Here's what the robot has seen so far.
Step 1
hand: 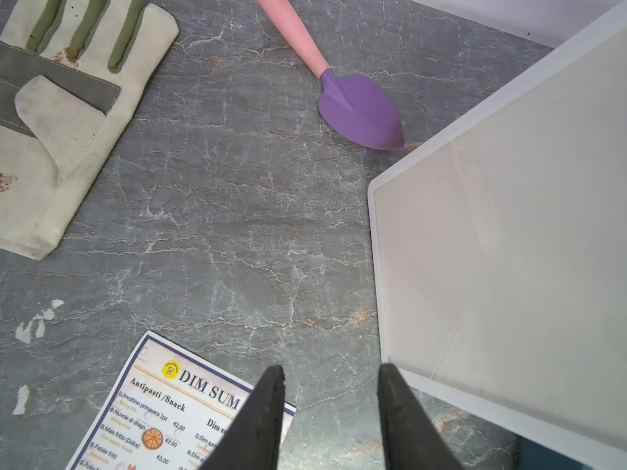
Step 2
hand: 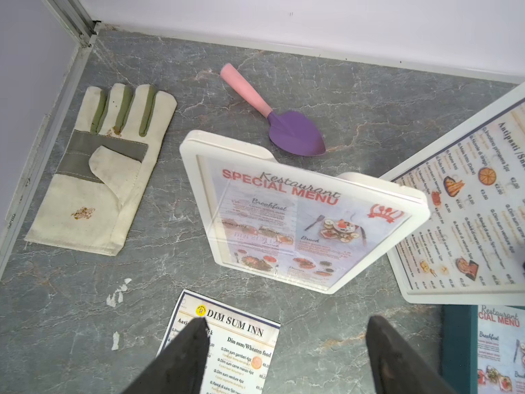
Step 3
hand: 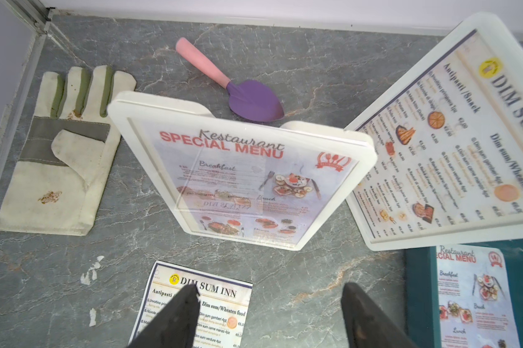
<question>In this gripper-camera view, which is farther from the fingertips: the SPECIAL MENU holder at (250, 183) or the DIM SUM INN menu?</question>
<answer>the DIM SUM INN menu</answer>
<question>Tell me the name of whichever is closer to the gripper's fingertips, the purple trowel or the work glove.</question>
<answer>the purple trowel</answer>
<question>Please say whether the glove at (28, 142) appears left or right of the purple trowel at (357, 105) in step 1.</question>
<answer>left</answer>
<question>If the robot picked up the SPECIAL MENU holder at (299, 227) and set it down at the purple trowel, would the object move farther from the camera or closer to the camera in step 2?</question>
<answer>farther</answer>
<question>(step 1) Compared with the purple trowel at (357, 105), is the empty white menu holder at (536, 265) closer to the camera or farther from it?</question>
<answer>closer</answer>
